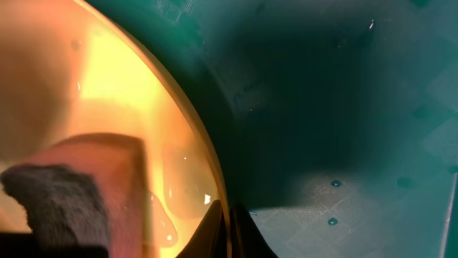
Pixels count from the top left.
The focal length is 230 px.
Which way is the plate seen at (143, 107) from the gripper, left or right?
left

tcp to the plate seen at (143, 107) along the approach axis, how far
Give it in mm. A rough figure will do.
15

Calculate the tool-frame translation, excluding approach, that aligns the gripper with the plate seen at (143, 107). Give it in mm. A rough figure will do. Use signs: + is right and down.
[-33, -40]

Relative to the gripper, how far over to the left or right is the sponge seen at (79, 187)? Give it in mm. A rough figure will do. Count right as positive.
-52

